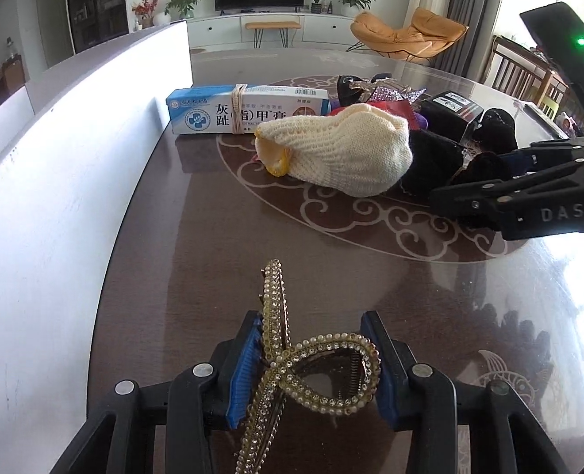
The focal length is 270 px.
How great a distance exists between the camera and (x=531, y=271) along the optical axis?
16.4cm

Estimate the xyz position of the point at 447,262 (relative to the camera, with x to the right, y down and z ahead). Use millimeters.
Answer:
(107, 17, 167)

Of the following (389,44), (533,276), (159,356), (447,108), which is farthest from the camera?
(389,44)

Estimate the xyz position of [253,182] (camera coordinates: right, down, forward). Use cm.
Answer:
(-3.0, -4.2, 20.7)

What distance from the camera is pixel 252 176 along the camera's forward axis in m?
0.212

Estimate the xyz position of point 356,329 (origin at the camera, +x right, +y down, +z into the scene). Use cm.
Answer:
(3.5, 5.0, 13.9)

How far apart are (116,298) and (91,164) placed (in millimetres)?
86

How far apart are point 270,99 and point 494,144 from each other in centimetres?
28.4

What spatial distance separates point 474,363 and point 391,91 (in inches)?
8.62

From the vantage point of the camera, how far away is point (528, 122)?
419 mm

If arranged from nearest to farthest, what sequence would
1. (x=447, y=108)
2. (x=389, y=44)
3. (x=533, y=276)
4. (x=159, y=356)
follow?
(x=159, y=356) < (x=533, y=276) < (x=447, y=108) < (x=389, y=44)

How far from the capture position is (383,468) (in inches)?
3.60

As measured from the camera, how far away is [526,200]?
112mm

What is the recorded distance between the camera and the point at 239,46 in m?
2.265

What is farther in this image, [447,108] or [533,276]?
[447,108]

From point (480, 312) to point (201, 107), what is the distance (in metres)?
0.281

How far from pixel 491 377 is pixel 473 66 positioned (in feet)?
9.069

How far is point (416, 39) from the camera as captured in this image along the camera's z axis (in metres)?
1.388

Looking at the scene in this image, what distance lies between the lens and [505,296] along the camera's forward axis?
0.150m

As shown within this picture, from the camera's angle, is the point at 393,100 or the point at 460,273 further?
the point at 393,100

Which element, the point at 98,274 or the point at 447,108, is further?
the point at 447,108

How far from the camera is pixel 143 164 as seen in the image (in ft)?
0.709

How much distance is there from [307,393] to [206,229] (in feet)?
0.413
